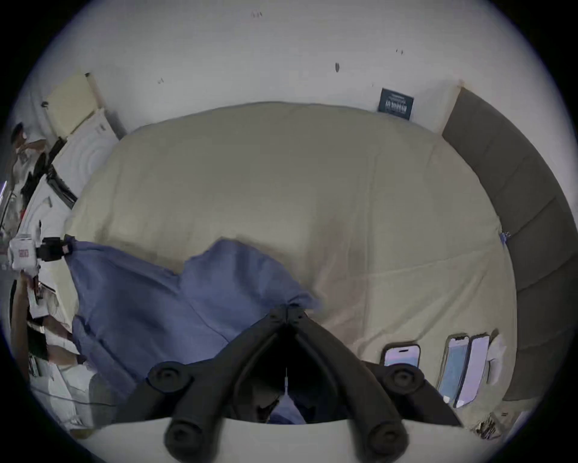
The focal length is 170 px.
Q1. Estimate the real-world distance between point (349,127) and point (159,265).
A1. roughly 0.664 meters

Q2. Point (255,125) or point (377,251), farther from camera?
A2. point (255,125)

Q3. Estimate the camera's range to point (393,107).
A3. roughly 0.587 meters

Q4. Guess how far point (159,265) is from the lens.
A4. roughly 0.274 meters

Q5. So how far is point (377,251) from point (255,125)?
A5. roughly 0.547 meters

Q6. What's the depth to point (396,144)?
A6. roughly 0.438 meters

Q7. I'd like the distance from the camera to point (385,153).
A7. roughly 0.408 meters

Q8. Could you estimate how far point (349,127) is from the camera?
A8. roughly 0.493 meters

